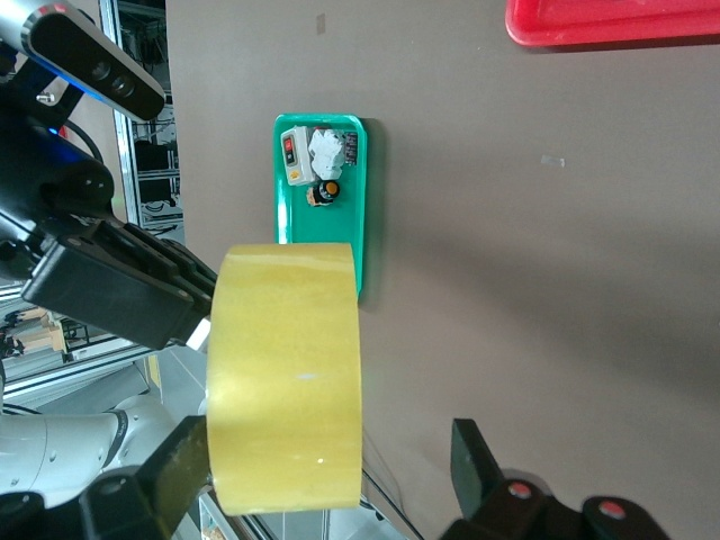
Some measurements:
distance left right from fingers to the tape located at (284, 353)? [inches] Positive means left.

+0.6

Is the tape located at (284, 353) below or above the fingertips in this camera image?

above

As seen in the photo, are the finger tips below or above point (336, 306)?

below

